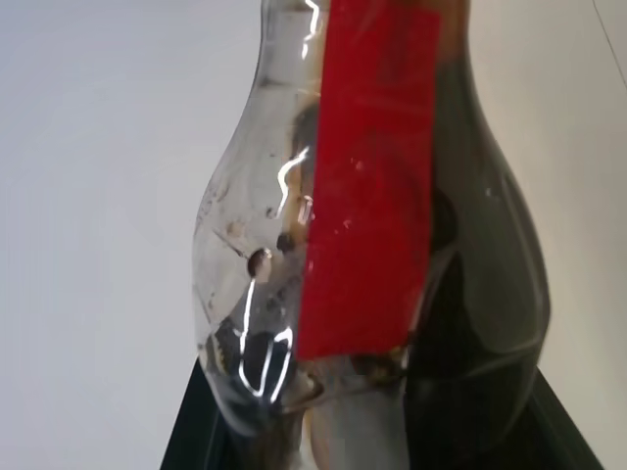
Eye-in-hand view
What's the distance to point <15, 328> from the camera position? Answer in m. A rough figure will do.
0.34 m.
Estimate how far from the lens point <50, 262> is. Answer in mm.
341 mm.
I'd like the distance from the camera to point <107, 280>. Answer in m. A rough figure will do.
0.34 m.
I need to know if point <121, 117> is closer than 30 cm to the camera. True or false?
False.
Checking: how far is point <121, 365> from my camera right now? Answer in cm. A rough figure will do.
33 cm.
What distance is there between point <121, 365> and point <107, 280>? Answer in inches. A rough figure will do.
3 in.
